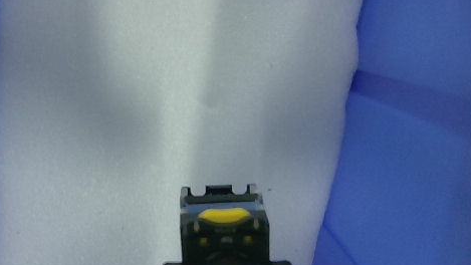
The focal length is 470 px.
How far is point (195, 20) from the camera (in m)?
0.222
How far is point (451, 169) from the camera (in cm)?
16.7
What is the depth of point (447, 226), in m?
0.167
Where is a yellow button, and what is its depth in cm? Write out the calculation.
Position in the image: (219, 216)
Endpoints: (199, 217), (250, 215)
Apparent size = sqrt((250 - 199)^2 + (217 - 215)^2) = 51 px
Actual size: about 1.7 cm
Depth = focal length * actual size / apparent size = 470 * 1.7 / 51 = 15.7 cm
